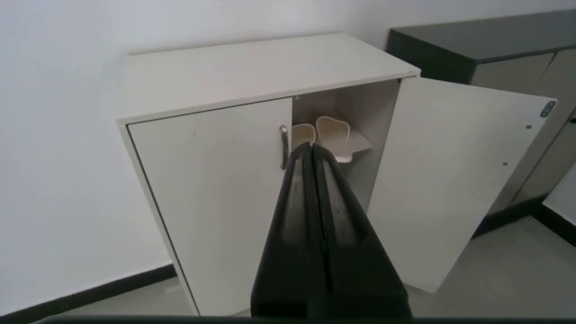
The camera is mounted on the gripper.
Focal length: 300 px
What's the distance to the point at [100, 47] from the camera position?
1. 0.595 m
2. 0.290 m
1
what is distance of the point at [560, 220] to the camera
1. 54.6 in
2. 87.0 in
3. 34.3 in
1
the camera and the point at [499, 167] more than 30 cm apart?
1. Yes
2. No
1
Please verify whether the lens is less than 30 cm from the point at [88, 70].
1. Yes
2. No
2
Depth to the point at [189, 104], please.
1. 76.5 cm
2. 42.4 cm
2
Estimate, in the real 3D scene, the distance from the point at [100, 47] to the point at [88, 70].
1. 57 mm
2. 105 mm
1
